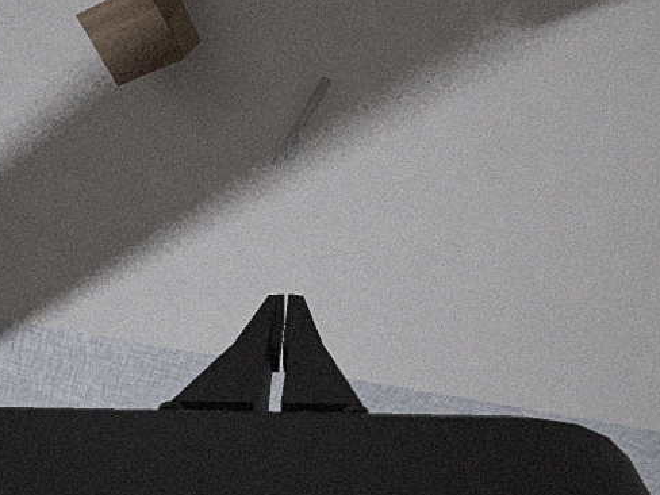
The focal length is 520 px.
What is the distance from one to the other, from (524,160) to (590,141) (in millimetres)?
31

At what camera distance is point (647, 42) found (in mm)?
219

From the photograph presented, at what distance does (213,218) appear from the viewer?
268 mm

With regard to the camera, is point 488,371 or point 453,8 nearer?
point 453,8

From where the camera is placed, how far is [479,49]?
0.726 feet

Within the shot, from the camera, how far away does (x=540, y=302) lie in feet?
0.974

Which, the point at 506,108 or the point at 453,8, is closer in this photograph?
the point at 453,8

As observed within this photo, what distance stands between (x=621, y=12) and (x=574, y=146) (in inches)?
2.31

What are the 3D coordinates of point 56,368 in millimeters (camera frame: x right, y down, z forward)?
(-175, 77, 330)

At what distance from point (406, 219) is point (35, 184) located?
188 mm

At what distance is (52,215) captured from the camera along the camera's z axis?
0.268 metres

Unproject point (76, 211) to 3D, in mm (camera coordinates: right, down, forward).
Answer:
(-131, -18, 266)

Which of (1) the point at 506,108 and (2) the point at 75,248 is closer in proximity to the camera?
(1) the point at 506,108

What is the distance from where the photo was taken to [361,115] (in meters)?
0.238

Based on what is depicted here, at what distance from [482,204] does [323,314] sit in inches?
4.28

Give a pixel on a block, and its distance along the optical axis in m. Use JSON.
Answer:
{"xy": [141, 30], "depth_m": 0.189}

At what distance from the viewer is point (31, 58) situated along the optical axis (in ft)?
0.737

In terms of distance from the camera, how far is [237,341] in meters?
0.128
